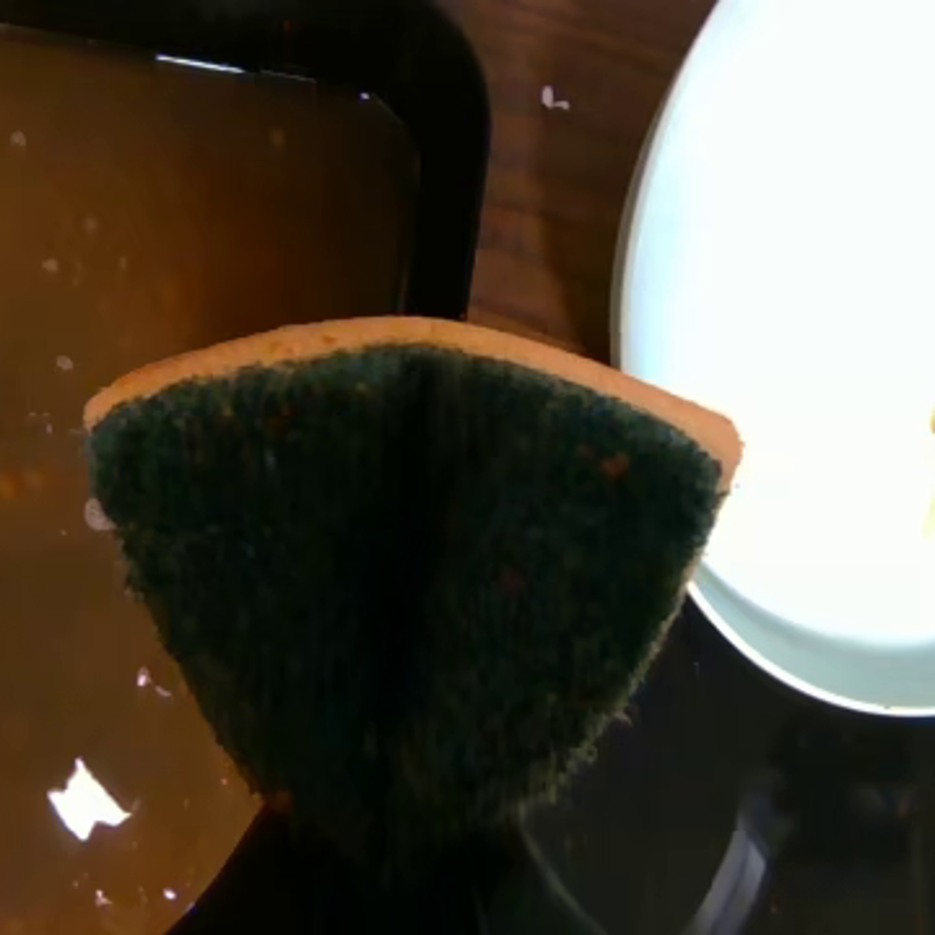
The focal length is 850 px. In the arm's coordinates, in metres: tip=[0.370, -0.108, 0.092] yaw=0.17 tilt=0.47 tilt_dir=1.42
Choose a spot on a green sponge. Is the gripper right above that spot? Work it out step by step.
Green sponge: at (411, 497)
Where the gripper would land: (378, 766)
Offset right in the image ≈ -0.002 m
Offset up in the image ≈ 0.032 m
Image right, in the arm's axes = (cos(yaw), sin(yaw)) = (cos(0.17), sin(0.17)) = (0.986, 0.169)
Image up, in the arm's axes = (-sin(yaw), cos(yaw)) = (-0.169, 0.986)
Move = offset right · image right + offset up · image up = -0.002 · (0.986, 0.169) + 0.032 · (-0.169, 0.986) = (-0.007, 0.031) m
Target = tip + move = (0.370, -0.108) + (-0.007, 0.031) = (0.363, -0.077) m
Length of the move = √((-0.007)² + 0.031²) = 0.032 m
Lined up (within 0.02 m)? 0.032 ≥ 0.02, so no
